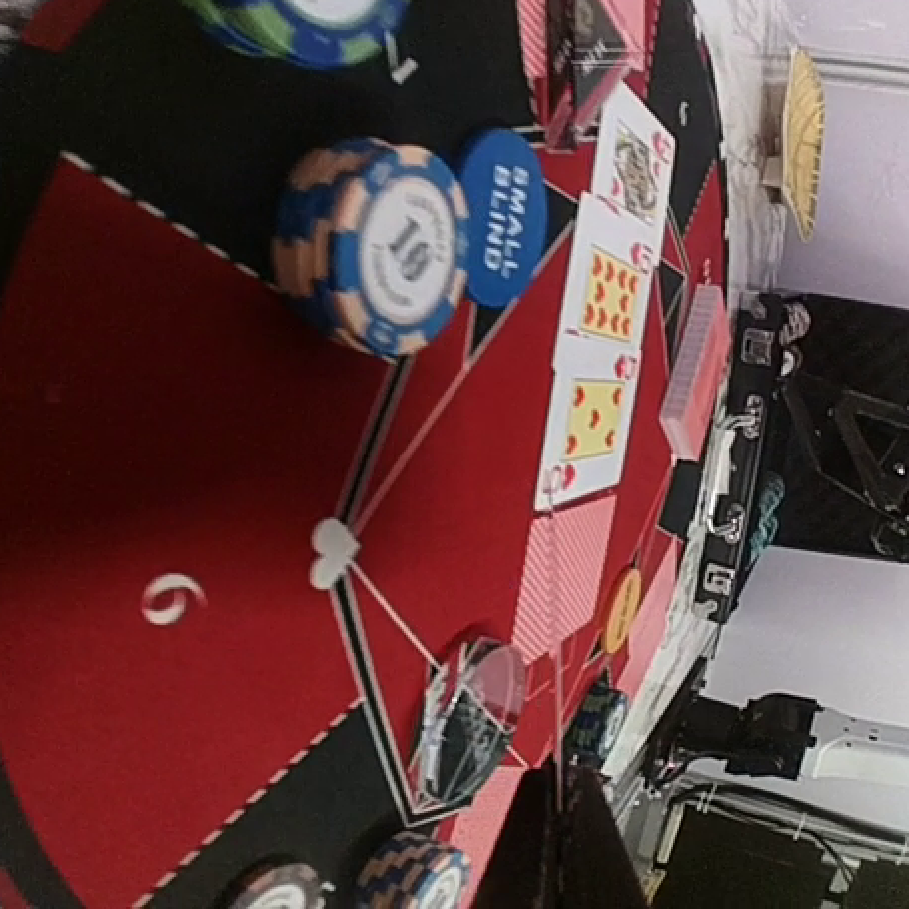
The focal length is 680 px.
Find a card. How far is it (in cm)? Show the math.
Position in the image: (596, 374)
Opposite edges: (577, 498), (601, 342)
Span in the image = √((601 - 577)² + (498 - 342)²) = 158 px
Real span ≈ 6.3 cm
Depth = focal length · real span / span in the image = 680 · 6.3 / 158 = 27.1 cm
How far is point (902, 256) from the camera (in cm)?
72.4
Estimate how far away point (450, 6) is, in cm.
13.5
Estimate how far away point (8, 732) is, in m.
0.075
